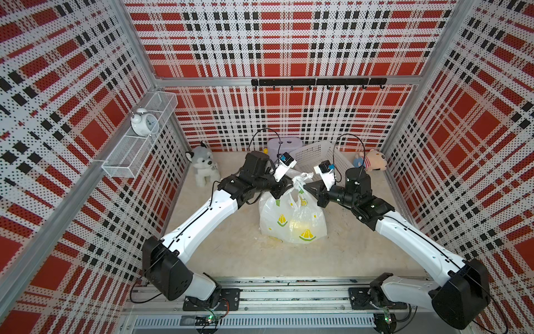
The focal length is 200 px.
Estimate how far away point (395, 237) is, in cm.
50.7
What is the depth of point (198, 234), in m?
0.447
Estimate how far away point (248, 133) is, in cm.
118.3
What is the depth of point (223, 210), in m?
0.496
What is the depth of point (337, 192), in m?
0.648
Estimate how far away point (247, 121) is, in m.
1.122
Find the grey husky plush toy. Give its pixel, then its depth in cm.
(207, 169), 101.4 cm
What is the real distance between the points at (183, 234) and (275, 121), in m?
0.820
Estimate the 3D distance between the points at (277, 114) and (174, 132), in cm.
56.2
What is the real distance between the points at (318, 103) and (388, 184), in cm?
58.1
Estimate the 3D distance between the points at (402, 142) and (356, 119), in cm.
27.8
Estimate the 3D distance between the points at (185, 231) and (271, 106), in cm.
78.1
